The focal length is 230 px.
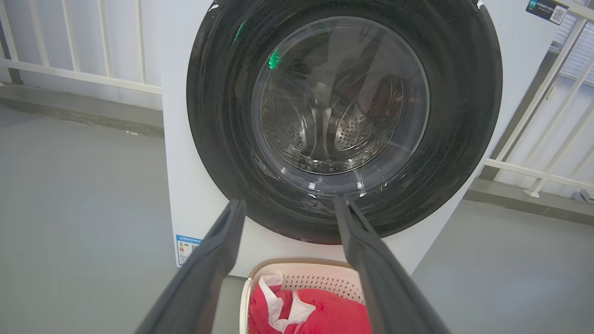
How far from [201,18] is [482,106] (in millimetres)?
407

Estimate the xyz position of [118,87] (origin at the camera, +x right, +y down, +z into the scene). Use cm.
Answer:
(-82.1, -33.9, 100.9)

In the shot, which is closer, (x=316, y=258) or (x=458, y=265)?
(x=316, y=258)

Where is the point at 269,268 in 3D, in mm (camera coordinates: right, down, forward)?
(-56, 223, 465)

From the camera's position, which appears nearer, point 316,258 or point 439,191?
point 439,191

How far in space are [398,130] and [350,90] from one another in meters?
0.108

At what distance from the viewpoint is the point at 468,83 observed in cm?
30.3

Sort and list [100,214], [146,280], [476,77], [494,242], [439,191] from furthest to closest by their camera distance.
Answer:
[494,242]
[100,214]
[146,280]
[439,191]
[476,77]

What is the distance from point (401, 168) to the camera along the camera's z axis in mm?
387

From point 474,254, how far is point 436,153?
0.719 m

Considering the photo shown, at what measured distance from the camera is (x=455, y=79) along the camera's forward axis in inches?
12.05

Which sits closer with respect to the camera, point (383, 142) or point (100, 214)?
point (383, 142)

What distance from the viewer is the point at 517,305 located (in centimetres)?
62.9

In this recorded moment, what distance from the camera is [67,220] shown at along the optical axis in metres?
0.583

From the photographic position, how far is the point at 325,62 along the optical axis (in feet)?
1.121

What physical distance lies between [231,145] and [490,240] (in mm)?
1119

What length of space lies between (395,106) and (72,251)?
0.780 metres

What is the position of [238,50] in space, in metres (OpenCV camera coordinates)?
(-0.080, -0.151, 0.305)

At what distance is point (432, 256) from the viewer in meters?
0.752

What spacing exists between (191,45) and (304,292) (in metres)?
0.488

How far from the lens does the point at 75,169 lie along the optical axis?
2.477ft

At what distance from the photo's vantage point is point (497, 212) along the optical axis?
1.125 m

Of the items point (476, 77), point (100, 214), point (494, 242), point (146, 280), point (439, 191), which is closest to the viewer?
point (476, 77)
